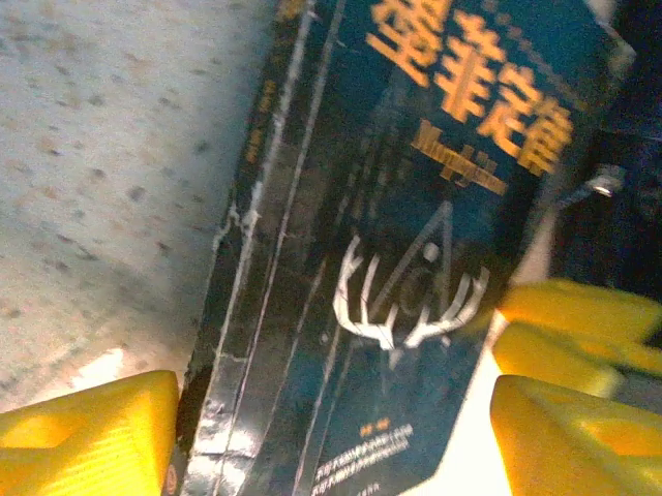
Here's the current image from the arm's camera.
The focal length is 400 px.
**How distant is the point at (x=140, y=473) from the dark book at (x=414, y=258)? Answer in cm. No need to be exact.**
~9 cm.

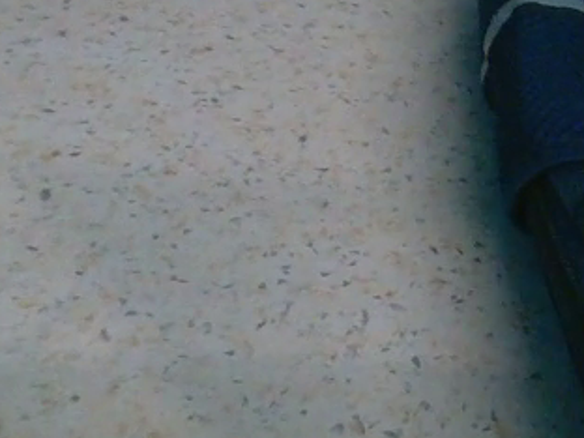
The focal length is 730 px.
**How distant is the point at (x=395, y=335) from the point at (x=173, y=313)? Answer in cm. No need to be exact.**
~7 cm.

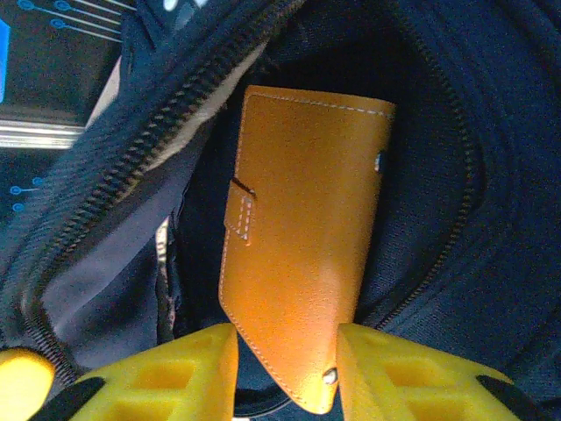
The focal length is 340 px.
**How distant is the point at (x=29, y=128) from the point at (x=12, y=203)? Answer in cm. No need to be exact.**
~16 cm.

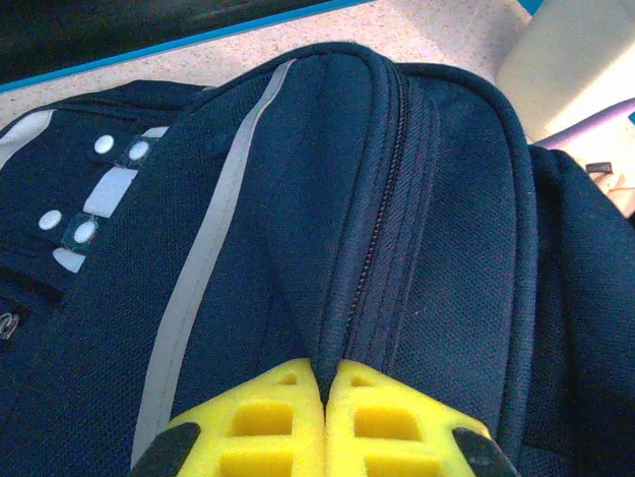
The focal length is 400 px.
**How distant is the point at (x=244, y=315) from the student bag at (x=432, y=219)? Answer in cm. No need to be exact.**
~6 cm.

